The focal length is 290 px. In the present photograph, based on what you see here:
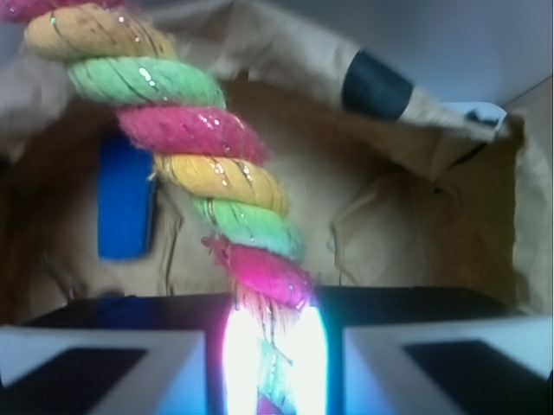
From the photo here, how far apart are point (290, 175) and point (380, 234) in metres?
0.067

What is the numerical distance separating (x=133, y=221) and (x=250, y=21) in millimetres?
109

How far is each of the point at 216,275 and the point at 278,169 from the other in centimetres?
7.5

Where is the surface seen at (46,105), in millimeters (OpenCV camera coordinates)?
(-72, -35, 88)

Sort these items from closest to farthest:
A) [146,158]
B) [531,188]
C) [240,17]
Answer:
[531,188] < [240,17] < [146,158]

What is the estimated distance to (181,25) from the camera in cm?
9.8

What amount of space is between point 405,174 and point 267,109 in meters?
0.097

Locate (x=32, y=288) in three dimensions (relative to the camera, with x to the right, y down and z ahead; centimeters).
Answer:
(-14.0, 4.7, 16.2)

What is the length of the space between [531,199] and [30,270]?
235 millimetres

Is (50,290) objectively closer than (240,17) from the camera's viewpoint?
No

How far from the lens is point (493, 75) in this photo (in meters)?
0.160

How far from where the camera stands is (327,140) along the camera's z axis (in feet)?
0.579

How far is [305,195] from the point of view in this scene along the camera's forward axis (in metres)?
0.178

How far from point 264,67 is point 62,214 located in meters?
0.151

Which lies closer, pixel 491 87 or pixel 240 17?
pixel 240 17

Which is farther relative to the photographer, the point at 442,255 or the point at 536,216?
the point at 442,255

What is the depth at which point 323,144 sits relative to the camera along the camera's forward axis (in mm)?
177

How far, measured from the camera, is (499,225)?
77 millimetres

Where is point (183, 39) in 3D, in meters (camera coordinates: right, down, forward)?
(-0.029, -0.063, 0.102)

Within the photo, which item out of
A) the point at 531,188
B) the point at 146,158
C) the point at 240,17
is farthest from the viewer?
the point at 146,158

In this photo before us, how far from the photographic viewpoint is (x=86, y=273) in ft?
0.542

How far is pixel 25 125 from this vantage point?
0.090 metres

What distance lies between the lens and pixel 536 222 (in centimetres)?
6.7
